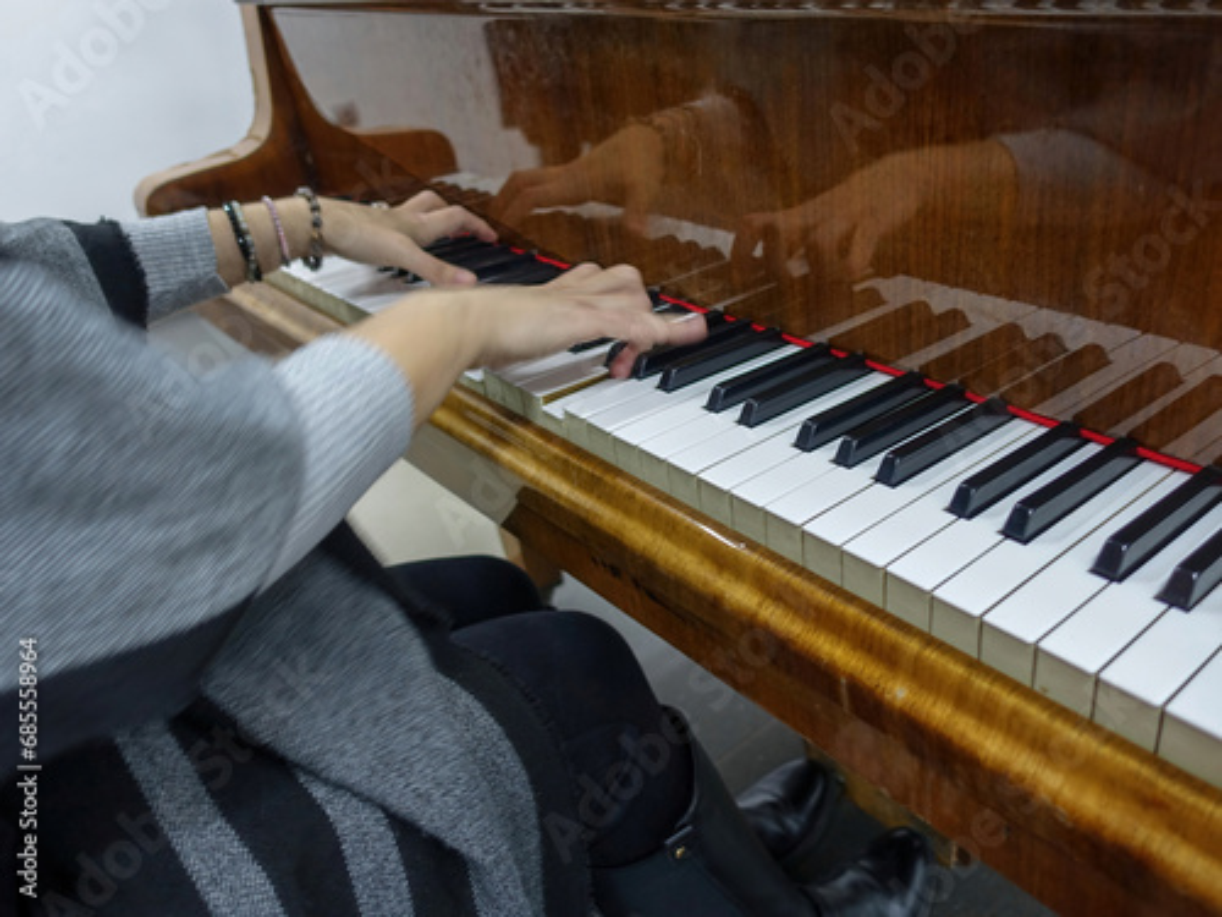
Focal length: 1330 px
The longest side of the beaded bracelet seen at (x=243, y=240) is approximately 2.2 inches.
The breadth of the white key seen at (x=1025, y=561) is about 0.7 inches.
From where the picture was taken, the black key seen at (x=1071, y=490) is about 23.8 inches away.
